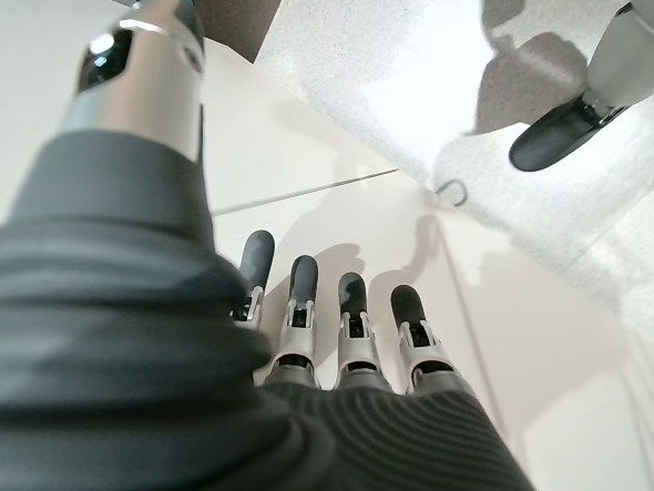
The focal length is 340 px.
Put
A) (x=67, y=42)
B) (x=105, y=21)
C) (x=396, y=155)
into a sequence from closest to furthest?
(x=67, y=42)
(x=105, y=21)
(x=396, y=155)

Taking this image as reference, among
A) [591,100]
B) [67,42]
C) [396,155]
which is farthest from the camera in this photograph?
[396,155]

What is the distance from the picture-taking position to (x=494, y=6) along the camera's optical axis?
505mm

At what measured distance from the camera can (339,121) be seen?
0.62 meters

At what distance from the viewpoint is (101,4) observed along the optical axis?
14.63 inches

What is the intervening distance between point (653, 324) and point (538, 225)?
0.20 meters

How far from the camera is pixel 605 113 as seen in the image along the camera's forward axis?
45.4 centimetres

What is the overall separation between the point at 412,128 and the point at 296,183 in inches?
15.57

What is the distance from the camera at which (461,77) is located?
54.2cm

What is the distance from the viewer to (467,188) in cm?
58.0

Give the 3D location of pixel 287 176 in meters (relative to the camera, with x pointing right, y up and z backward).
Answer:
(-0.030, 0.053, -0.259)

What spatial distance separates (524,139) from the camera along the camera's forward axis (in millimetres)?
528

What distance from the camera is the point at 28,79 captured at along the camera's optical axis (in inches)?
6.80

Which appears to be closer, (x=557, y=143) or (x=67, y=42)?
(x=67, y=42)

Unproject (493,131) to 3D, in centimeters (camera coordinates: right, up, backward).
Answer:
(26.0, 18.0, -54.7)

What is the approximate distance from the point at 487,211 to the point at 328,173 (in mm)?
365

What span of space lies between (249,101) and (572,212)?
0.49m

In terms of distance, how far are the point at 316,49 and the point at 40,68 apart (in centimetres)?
50.7

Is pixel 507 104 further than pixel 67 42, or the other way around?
pixel 507 104

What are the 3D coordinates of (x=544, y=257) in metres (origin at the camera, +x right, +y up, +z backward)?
(0.339, -0.017, -0.569)

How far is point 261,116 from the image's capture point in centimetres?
35.0

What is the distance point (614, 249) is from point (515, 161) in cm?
18.7
